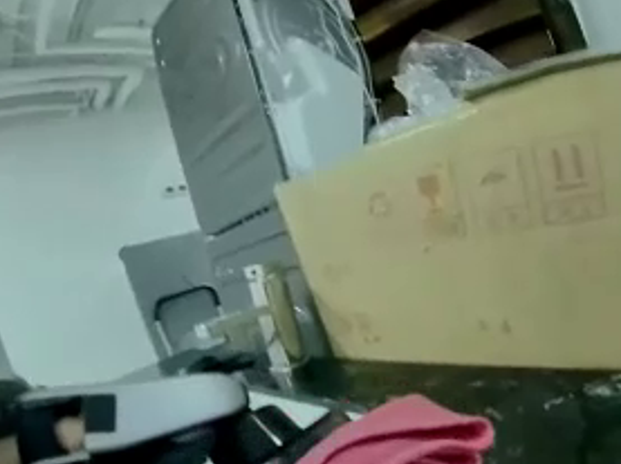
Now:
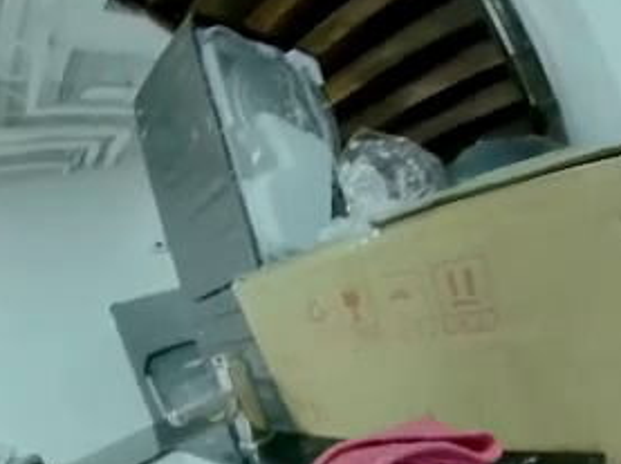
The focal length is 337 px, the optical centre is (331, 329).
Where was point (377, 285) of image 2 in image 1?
[465, 166]
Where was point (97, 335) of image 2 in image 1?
[105, 281]
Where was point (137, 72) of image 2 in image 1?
[152, 11]
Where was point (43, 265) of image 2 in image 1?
[50, 210]
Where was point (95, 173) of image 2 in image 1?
[105, 115]
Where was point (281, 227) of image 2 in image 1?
[312, 152]
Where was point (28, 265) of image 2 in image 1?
[34, 210]
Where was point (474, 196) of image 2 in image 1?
[588, 66]
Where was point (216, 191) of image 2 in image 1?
[242, 116]
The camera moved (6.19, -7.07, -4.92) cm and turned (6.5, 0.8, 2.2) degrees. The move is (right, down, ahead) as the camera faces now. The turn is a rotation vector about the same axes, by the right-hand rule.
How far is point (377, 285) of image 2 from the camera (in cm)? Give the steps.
Match in image 1: (465, 166)
Lens distortion: too large to triangulate
Depth ≈ 33.6 cm
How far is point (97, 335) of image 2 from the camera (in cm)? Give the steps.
Match in image 1: (105, 281)
Lens distortion: too large to triangulate
Depth ≈ 206.6 cm
